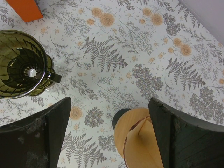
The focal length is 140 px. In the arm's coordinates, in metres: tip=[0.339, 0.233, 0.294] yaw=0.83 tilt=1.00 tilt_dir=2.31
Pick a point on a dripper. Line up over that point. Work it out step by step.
Dripper: at (21, 68)
Going straight down, the gripper lands at: (97, 99)
Error right in the picture ≈ -0.157 m
Error up in the picture ≈ 0.064 m
Picture right, in the arm's axes = (cos(yaw), sin(yaw)) = (cos(0.83), sin(0.83)) = (0.675, 0.738)
Picture up, in the arm's axes = (-sin(yaw), cos(yaw)) = (-0.738, 0.675)
Move = error right × picture right + error up × picture up = -0.157 × (0.675, 0.738) + 0.064 × (-0.738, 0.675) = (-0.153, -0.073) m
Goal = tip + move = (0.339, 0.233) + (-0.153, -0.073) = (0.186, 0.160) m
Length of the move = √((-0.153)² + (-0.073)²) = 0.170 m
Lined up to begin with (within 0.02 m)? 0.170 ≥ 0.02, so no
